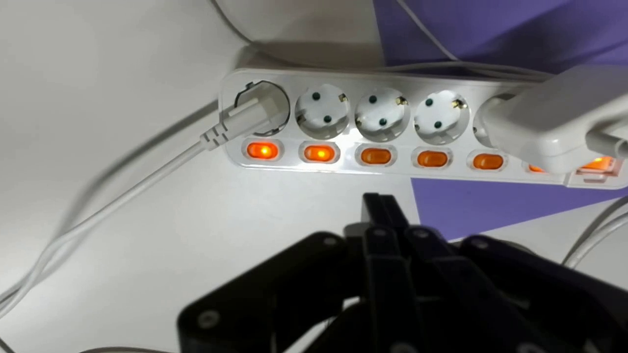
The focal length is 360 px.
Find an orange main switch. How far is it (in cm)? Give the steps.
Position in the image: (374, 156)
Edges: (360, 156), (391, 156)
Size in the image = 391 − 360 = 31 px
Real size ≈ 2.3 cm
Depth = focal length × real size / size in the image = 360 × 2.3 / 31 = 26.7 cm
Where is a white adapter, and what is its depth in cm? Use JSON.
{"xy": [557, 126], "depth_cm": 18.4}
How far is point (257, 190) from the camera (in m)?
0.318
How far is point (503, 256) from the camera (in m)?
0.113
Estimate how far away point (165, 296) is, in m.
0.356
